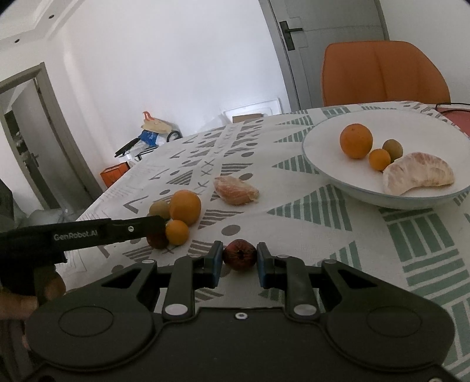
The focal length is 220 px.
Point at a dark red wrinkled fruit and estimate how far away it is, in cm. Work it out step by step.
Location: (238, 255)
Opposite edges: (231, 267), (250, 243)
Size in the image = √((250 − 231)² + (267 − 243)²) = 31 px
True size ≈ 1.9 cm
Depth = focal length × true size ÷ size in the image = 220 × 1.9 ÷ 31 = 13.5 cm
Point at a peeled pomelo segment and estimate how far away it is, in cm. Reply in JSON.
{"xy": [232, 190], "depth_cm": 23.3}
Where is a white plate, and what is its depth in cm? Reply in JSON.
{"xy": [418, 132], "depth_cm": 20.4}
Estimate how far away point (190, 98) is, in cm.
169.6
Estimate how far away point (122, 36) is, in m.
1.411
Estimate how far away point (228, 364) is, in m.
0.037
